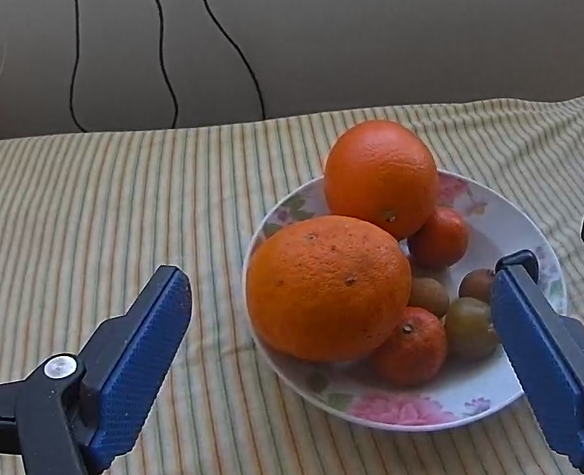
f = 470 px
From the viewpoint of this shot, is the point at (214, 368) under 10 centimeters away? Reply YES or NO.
NO

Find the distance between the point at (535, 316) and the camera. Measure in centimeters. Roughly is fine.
9 centimeters

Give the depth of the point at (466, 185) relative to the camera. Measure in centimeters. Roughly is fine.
28 centimeters

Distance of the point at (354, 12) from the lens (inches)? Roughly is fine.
19 inches

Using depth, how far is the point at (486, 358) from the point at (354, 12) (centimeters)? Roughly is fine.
40 centimeters

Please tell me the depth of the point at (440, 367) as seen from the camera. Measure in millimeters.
213 millimeters

